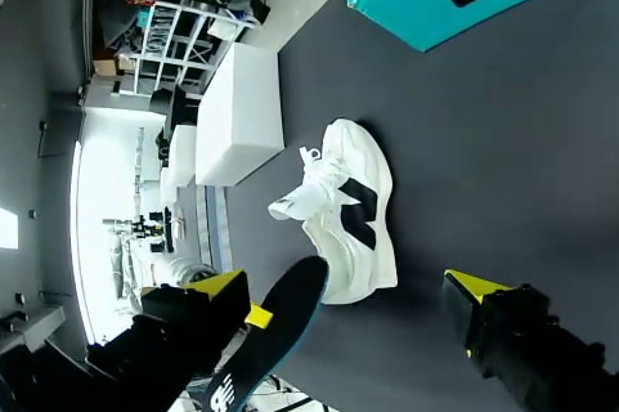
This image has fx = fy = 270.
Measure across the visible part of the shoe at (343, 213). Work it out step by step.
Physical span ≈ 24.5 cm
Opposite edges: (306, 149), (387, 286)
Span in the image = √((387 - 306)² + (286 - 149)²) = 159 px
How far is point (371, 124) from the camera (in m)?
0.448
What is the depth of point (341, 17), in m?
0.518
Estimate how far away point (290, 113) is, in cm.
64.1
